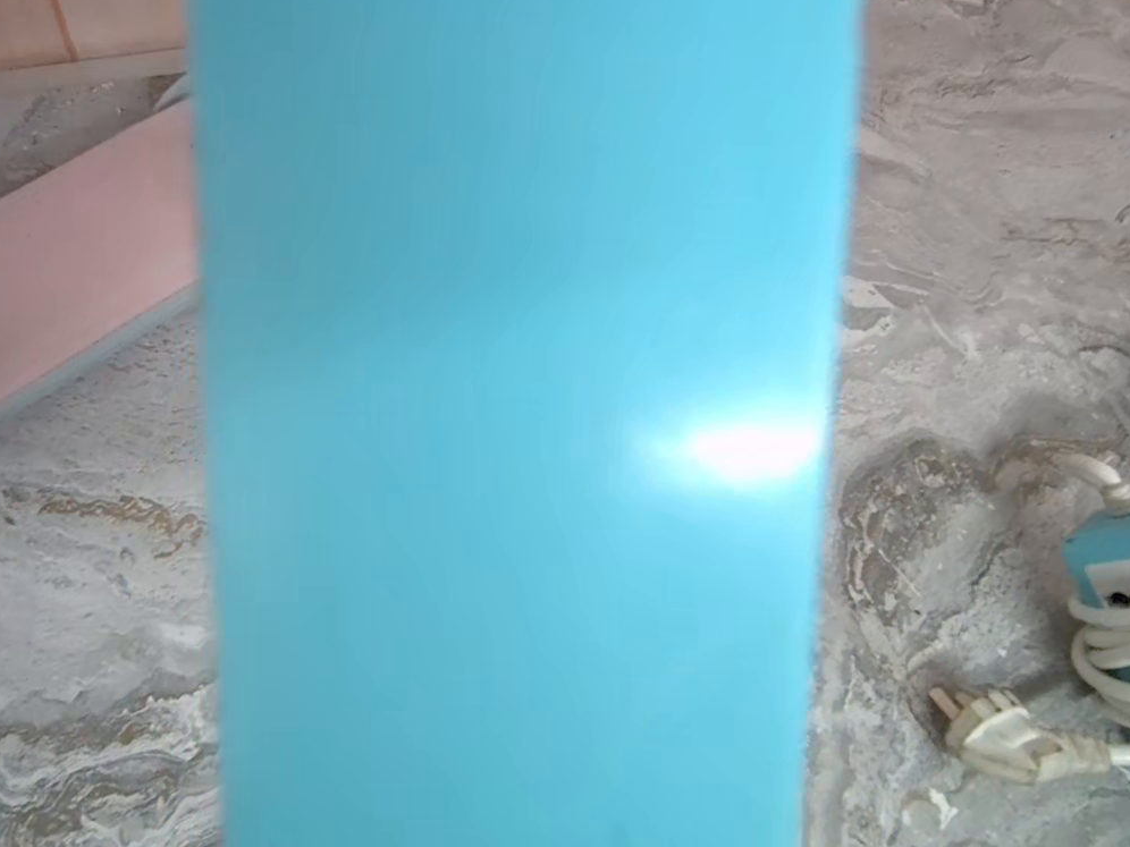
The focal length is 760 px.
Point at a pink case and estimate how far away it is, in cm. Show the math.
Pixel: (28, 289)
Endpoints: (16, 191), (105, 356)
Apparent size = sqrt((105 - 16)^2 + (356 - 191)^2) = 187 px
Physical size: about 7.5 cm
Depth = focal length * physical size / apparent size = 760 * 7.5 / 187 = 30.5 cm
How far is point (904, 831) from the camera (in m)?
0.316
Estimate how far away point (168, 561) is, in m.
0.302
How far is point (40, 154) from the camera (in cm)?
36.6
